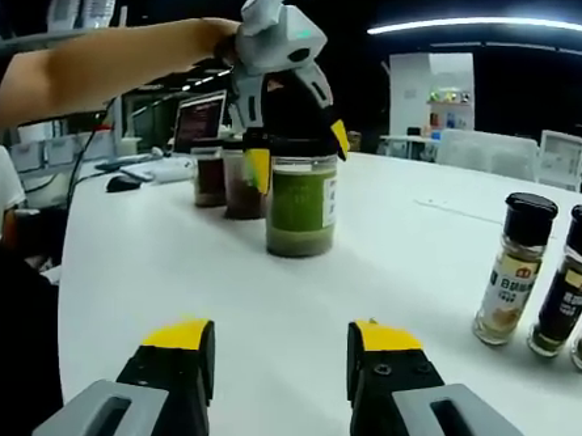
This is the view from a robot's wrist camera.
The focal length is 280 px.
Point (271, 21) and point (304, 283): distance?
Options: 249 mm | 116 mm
249 mm
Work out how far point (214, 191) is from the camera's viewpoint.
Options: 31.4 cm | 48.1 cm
48.1 cm
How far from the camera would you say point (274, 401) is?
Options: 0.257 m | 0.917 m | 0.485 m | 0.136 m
0.136 m
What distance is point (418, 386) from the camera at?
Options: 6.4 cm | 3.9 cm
6.4 cm
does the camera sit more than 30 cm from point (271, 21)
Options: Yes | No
No
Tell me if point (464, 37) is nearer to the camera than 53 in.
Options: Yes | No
No
